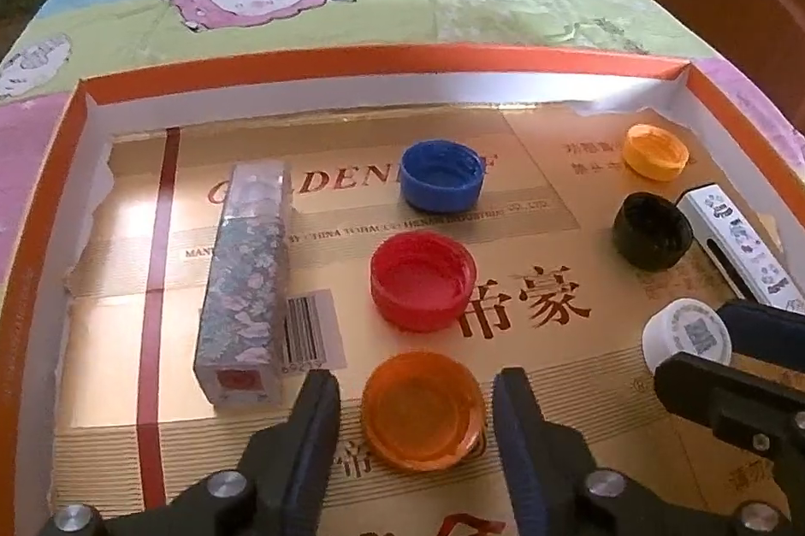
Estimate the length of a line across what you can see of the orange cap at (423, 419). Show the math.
Real size ≈ 3.0 cm
Endpoints: (423, 350), (423, 471)
Size in pixels = 471 - 350 = 121 px
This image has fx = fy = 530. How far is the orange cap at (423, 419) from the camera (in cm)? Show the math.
Depth = focal length · real size / size in pixels = 530 · 3.0 / 121 = 13.1 cm
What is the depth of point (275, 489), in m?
0.078
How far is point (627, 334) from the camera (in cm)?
16.0
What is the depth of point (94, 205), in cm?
17.2
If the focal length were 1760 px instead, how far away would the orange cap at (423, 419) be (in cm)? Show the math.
Depth = focal length · real size / size in pixels = 1760 · 3.0 / 121 = 43.6 cm
